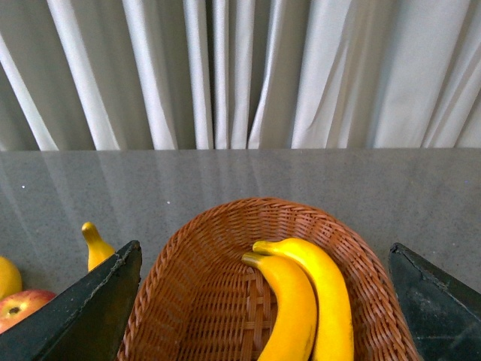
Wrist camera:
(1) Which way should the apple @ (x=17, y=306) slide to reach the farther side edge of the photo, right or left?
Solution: Right
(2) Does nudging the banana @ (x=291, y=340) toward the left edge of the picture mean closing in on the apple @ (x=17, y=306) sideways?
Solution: Yes
